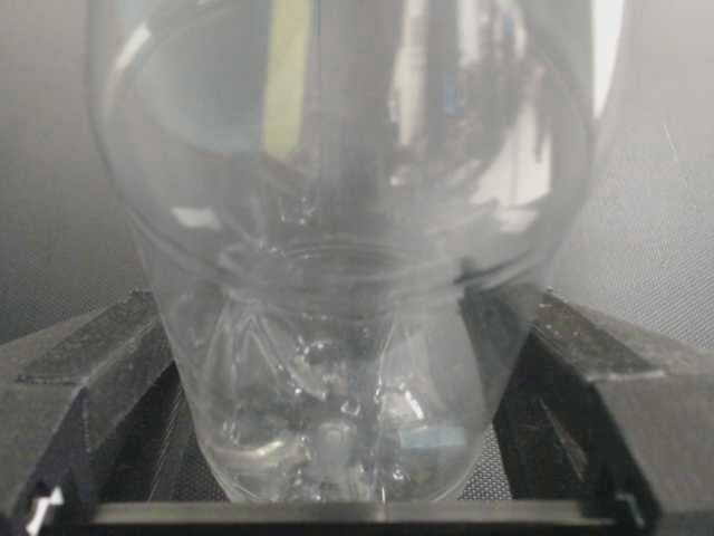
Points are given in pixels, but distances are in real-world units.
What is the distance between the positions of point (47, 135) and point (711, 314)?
0.527 ft

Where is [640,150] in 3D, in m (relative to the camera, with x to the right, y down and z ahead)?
(0.075, -0.028, 0.178)

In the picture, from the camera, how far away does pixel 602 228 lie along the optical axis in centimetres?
16.6

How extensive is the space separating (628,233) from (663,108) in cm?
4.4

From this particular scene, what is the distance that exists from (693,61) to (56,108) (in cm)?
17.1

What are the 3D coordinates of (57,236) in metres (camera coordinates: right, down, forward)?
(-0.065, -0.006, 0.160)

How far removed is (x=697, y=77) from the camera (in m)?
0.192

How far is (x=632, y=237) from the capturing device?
0.539 ft

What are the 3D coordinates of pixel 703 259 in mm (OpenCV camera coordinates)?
(82, -1, 162)

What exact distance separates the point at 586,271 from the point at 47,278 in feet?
0.391

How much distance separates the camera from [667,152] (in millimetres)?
177

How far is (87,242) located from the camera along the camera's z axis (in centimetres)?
15.9

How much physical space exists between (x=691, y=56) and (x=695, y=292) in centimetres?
7.7

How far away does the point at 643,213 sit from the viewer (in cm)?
16.8

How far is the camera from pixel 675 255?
0.532 ft

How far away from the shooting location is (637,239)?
164mm

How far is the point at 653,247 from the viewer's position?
16.3 centimetres

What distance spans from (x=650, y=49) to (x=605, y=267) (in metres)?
0.077
